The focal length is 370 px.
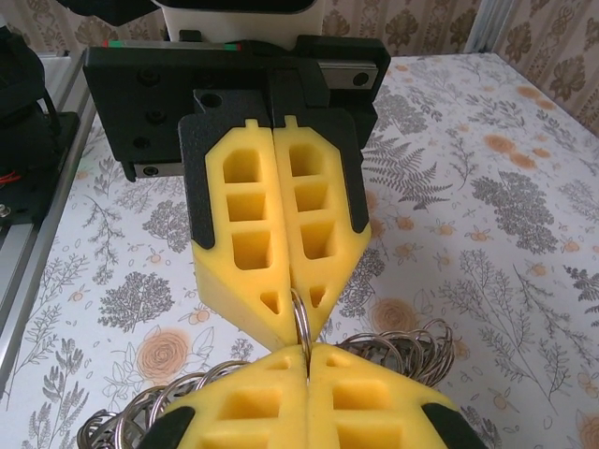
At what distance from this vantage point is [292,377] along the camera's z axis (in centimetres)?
7.3

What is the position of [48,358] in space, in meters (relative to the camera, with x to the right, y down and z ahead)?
(-0.200, 0.106, 0.284)

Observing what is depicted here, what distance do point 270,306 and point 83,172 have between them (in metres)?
0.421

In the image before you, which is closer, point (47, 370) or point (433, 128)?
point (47, 370)

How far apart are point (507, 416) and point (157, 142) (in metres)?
0.302

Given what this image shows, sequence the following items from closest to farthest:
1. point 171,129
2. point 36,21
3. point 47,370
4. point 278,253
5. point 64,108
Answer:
1. point 278,253
2. point 171,129
3. point 47,370
4. point 64,108
5. point 36,21

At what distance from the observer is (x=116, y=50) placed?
4.16 inches

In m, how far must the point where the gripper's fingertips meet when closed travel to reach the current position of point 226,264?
0.033

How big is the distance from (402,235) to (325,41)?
280 mm

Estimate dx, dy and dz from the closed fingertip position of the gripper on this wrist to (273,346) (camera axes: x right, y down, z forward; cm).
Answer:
(-0.9, -0.2, 0.8)

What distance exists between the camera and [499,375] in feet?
0.949

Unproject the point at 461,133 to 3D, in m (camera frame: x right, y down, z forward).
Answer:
(0.226, -0.129, 0.514)

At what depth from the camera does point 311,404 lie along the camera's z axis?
0.208 ft

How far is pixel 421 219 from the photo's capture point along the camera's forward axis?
0.400 meters

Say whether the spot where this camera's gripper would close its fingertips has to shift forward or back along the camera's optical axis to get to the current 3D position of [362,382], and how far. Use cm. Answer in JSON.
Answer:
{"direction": "back", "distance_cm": 2.3}

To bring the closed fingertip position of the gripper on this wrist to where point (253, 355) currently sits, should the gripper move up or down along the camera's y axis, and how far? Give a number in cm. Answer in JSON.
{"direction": "down", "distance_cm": 7.0}

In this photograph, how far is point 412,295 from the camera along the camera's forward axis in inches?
13.22

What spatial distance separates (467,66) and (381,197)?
0.406 metres

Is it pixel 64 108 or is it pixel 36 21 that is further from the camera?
pixel 36 21

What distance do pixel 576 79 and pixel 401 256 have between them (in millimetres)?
486

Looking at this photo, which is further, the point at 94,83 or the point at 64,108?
the point at 64,108

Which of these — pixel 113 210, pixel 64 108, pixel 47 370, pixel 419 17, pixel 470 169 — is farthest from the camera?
pixel 419 17

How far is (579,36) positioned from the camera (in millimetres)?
571

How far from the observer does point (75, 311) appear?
1.022 feet

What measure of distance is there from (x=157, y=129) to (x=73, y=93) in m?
0.542

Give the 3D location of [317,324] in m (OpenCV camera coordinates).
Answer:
(0.004, 0.027, 0.098)

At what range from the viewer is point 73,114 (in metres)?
0.493
